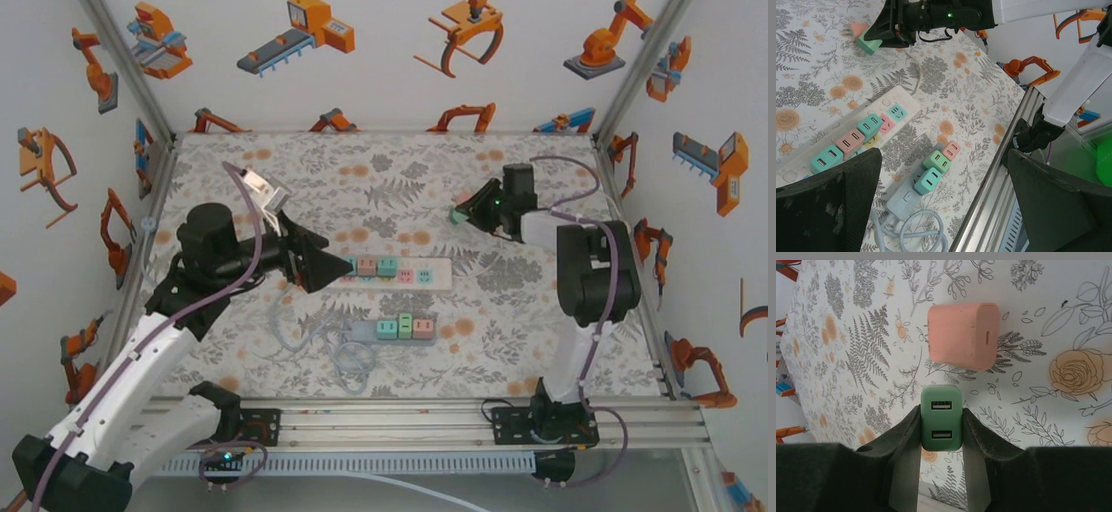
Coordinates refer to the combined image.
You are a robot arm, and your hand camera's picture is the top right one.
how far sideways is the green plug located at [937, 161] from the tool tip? left by 1.1cm
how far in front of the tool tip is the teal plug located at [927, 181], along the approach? 7.4cm
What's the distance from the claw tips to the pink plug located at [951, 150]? 24.8cm
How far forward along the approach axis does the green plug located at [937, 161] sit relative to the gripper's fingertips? 10.8cm
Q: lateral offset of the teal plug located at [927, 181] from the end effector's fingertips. left by 2.7cm
